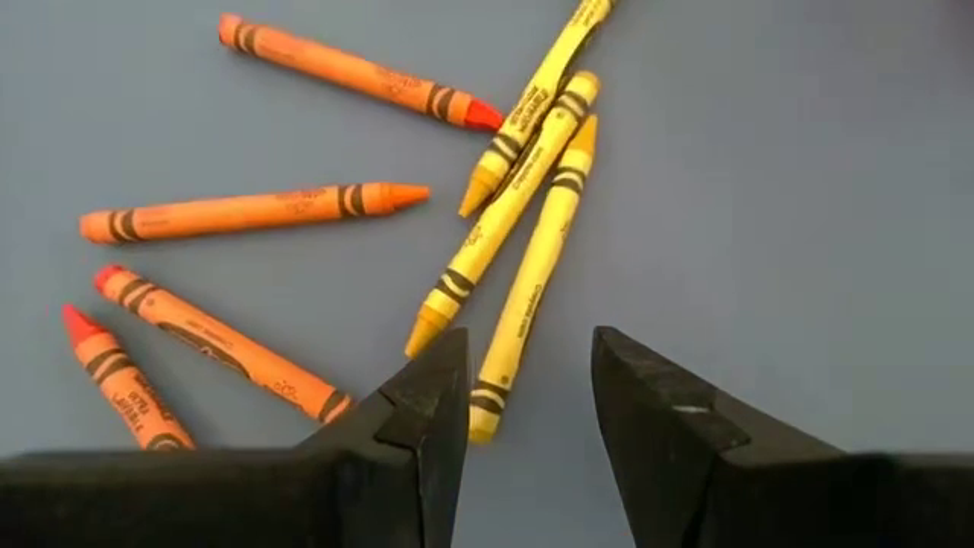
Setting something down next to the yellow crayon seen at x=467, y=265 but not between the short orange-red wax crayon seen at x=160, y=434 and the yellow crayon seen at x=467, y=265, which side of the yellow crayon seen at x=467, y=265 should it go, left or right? right
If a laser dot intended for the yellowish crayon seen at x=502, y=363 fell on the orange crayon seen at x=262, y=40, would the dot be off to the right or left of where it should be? left
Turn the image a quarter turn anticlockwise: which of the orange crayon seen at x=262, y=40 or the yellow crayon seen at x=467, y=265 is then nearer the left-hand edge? the orange crayon
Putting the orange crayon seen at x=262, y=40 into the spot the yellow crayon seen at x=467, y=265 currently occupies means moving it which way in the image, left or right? right
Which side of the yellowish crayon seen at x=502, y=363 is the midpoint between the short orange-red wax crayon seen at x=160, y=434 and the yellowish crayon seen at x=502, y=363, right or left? left
